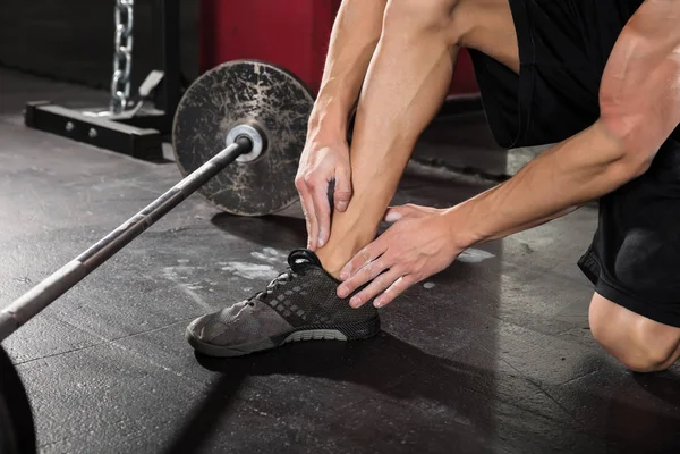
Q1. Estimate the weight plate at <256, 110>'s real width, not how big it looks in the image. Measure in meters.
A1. 0.370 meters wide.

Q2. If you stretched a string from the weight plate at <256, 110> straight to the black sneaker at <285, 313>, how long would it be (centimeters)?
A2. roughly 90.2 centimeters

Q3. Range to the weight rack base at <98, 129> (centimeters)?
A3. 446.9 centimeters, roughly.

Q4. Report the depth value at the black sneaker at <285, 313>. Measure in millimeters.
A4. Looks like 2690 millimeters.

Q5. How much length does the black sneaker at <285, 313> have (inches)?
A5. Roughly 13.4 inches at its longest.

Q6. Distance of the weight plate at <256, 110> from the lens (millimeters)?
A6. About 3475 millimeters from the camera.

